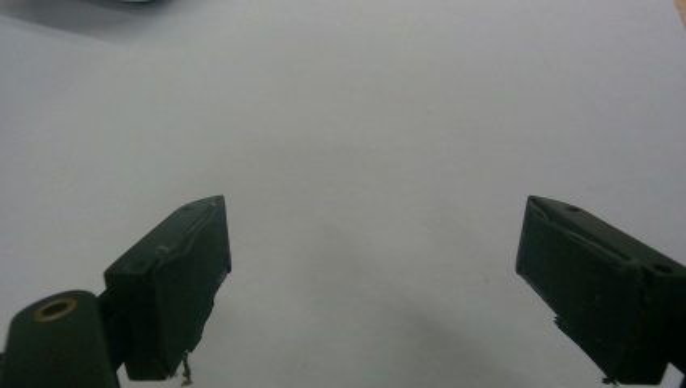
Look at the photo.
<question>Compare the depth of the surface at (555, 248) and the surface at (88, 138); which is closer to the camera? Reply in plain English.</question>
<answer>The surface at (555, 248) is closest.</answer>
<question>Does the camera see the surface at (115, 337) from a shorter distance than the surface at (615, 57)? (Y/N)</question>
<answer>Y</answer>
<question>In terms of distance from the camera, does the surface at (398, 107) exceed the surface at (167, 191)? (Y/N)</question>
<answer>Y</answer>
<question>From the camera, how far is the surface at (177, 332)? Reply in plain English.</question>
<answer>Its depth is about 7.1 centimetres.</answer>
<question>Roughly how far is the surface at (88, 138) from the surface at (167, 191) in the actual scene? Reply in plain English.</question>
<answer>About 5.4 centimetres apart.</answer>
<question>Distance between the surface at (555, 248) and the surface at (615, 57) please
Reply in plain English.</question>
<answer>That's roughly 24.5 centimetres.</answer>
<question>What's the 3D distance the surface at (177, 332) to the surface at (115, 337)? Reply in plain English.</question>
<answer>It comes to 1.1 centimetres.</answer>
